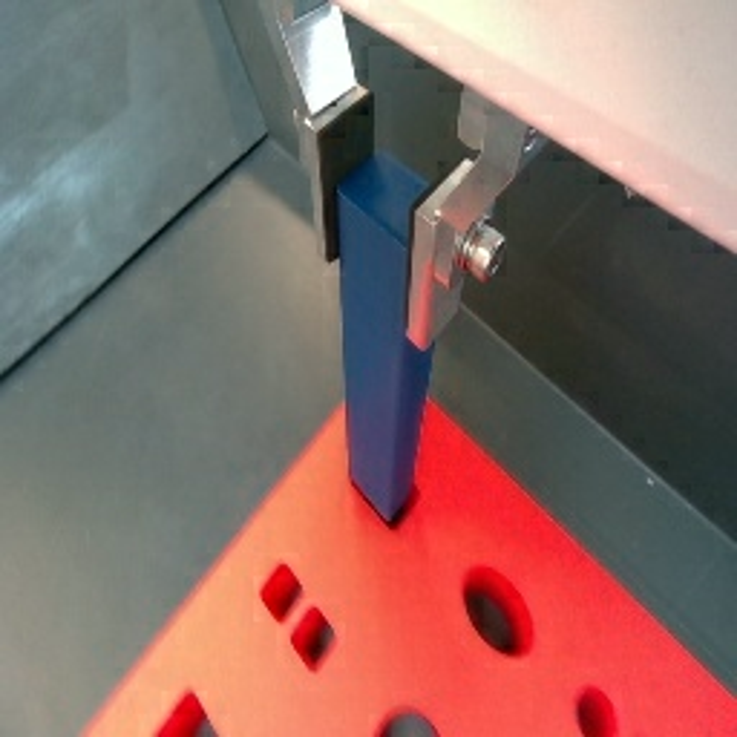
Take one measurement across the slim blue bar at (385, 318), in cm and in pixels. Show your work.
True span ≈ 14.1 cm
Opposite edges: (380, 156), (392, 516)
Span in the image = √((392 − 380)² + (516 − 156)²) = 360 px
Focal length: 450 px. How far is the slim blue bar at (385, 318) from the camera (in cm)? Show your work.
Distance from the camera = focal length × true span / span in the image = 450 × 14.1 / 360 = 17.6 cm
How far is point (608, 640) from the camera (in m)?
0.21
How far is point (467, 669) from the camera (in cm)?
21.5
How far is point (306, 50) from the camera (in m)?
0.12
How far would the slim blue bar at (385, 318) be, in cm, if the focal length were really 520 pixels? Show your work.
Distance from the camera = focal length × true span / span in the image = 520 × 14.1 / 360 = 20.4 cm
